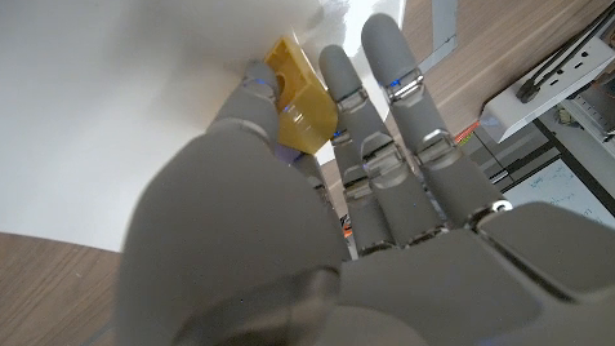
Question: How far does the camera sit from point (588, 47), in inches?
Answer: Around 14.0 in.

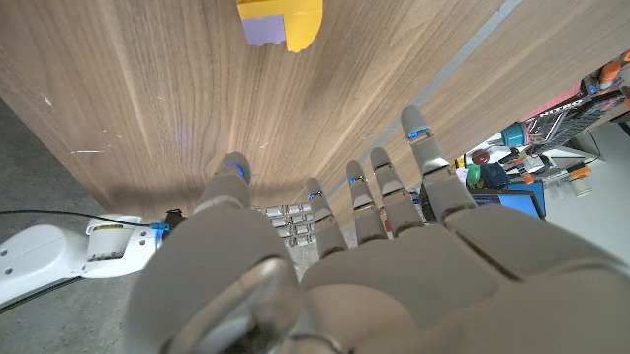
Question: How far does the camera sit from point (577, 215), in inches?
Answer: Around 60.5 in.

